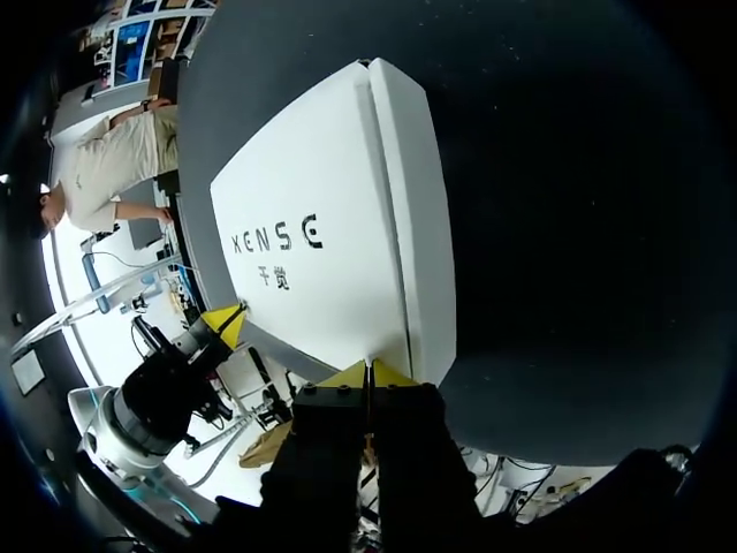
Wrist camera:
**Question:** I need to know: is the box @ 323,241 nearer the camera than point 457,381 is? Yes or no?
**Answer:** yes

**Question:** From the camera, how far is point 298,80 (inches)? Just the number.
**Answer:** 4.9

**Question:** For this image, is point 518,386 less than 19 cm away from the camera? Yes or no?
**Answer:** yes

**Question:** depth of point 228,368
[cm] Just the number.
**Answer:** 258.4

